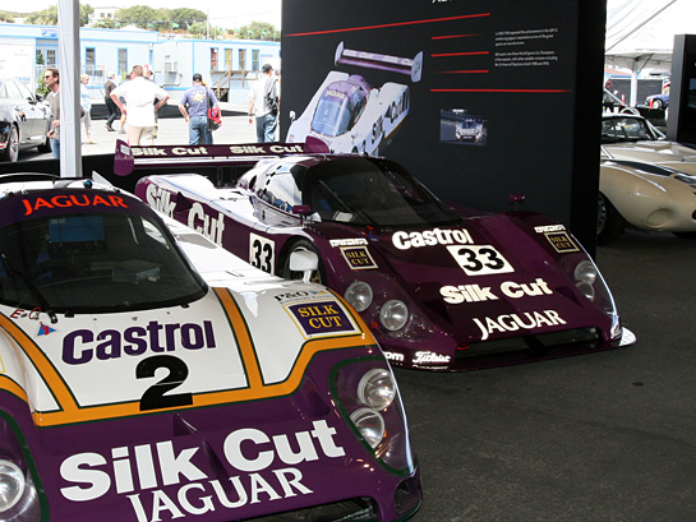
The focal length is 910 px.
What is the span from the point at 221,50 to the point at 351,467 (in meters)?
21.8

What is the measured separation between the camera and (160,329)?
337 cm

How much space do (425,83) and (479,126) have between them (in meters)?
0.96

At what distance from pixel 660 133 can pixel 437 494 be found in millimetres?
8935

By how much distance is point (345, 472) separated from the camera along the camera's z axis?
299cm

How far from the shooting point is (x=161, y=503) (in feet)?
8.85

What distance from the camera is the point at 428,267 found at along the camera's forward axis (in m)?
5.11

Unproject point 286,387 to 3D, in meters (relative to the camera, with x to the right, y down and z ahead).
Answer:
(-0.22, 0.45, 3.26)

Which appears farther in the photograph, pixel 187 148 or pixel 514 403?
pixel 187 148

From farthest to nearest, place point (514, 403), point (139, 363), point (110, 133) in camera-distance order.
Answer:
point (110, 133) > point (514, 403) > point (139, 363)

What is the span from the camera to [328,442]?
309cm

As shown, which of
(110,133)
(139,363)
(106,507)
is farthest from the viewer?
(110,133)

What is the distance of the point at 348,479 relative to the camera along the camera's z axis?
2975 mm

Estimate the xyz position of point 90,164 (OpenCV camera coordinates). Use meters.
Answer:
(-2.89, -1.09, 9.89)

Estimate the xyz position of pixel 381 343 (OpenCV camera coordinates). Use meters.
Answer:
(0.16, 0.42, 4.71)

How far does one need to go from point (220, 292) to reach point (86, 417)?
95 centimetres

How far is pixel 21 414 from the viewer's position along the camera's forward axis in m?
2.84

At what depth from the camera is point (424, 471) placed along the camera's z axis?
12.1 feet

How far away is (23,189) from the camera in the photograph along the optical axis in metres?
4.17

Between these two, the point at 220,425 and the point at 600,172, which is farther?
the point at 600,172

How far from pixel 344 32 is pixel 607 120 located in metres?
3.18

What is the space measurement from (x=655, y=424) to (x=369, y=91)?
6.21 metres
